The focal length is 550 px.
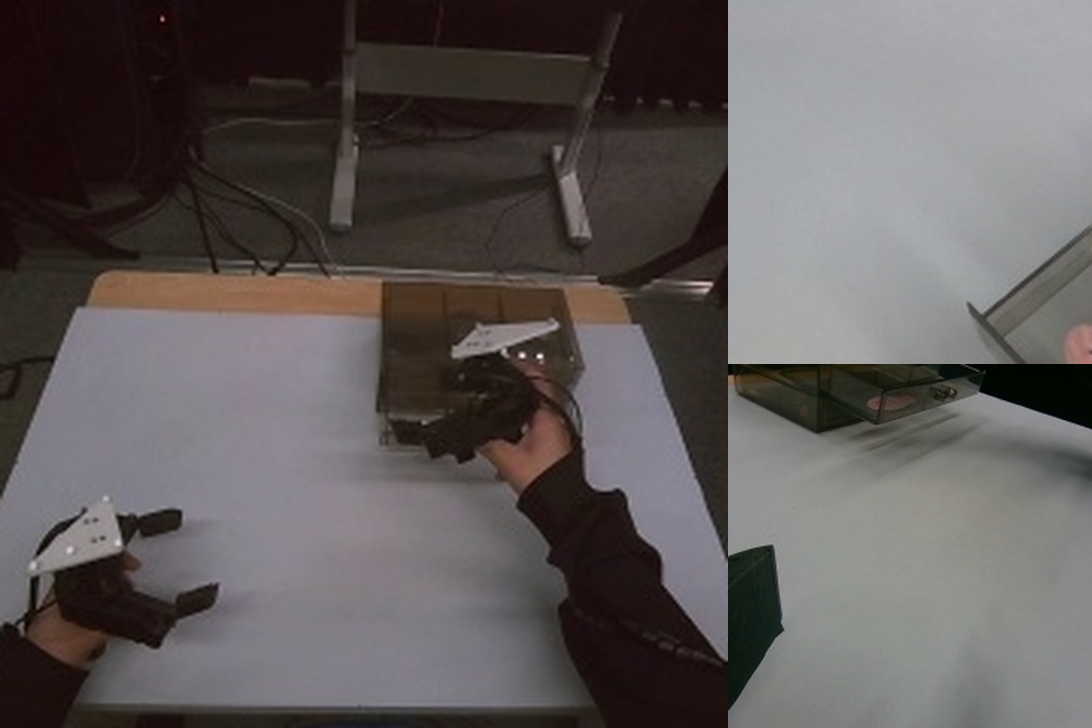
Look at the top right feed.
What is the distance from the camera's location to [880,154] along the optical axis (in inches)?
11.88

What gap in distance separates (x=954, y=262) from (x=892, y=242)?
0.033 m

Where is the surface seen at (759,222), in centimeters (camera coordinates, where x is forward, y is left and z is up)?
(28.7, 7.9, -2.1)

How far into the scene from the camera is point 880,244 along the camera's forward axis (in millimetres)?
265

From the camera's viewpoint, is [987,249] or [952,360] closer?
[952,360]

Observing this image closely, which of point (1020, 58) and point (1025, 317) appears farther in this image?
point (1020, 58)

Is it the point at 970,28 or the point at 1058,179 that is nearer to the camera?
the point at 1058,179

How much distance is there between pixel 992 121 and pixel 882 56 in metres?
0.094

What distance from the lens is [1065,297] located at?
0.231 meters

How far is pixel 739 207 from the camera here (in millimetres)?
295

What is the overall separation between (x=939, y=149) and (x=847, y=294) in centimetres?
9.5

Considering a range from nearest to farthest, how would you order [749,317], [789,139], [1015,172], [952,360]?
[952,360], [749,317], [1015,172], [789,139]

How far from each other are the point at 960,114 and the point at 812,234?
0.350 feet

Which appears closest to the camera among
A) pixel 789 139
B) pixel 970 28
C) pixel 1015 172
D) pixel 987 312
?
pixel 987 312

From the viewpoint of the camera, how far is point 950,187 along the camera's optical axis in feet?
0.915

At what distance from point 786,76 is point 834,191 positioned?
0.107m

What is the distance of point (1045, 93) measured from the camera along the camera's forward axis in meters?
0.307

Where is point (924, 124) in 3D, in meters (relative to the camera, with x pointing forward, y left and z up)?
(0.309, -0.009, 0.032)

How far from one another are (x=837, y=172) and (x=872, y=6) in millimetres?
148

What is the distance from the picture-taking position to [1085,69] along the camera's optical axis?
31.3 centimetres

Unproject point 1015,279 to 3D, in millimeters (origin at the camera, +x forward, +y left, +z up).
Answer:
(240, -47, -44)

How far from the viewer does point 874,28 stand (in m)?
0.372

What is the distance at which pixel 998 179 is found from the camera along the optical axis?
0.907 feet
